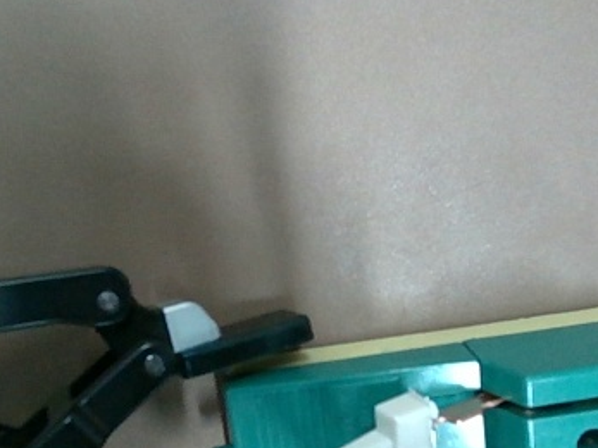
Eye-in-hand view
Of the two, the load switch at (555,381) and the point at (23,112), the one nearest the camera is the load switch at (555,381).
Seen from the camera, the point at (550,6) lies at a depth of 200 millimetres.
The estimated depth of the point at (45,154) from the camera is 199 millimetres.
